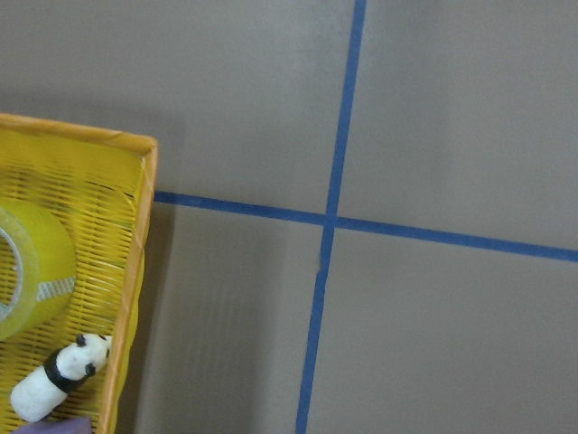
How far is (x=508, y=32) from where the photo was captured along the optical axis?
14.50 inches

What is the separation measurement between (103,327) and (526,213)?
0.383m

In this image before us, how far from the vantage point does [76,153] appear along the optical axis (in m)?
0.334

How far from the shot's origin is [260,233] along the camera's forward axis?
371 millimetres

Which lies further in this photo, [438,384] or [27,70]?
[27,70]

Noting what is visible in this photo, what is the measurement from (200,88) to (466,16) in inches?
9.66

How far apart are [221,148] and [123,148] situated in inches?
3.56

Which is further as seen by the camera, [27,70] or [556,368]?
[27,70]

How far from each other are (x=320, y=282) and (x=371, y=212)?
0.076 metres

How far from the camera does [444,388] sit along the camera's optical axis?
1.182 feet

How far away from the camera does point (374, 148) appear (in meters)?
0.370

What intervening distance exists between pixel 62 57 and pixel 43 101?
45 millimetres

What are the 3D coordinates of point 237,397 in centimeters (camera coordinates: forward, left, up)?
(36.7, 4.7, -16.0)

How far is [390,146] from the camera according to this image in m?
0.370

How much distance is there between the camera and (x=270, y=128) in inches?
14.75

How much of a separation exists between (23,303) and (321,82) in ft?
0.996

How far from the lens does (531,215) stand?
36.2 cm

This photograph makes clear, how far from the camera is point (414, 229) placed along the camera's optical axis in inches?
14.41

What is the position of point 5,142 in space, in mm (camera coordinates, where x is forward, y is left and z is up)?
(337, 230, 59)

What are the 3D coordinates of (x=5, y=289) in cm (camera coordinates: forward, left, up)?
(37.5, 25.6, -6.7)
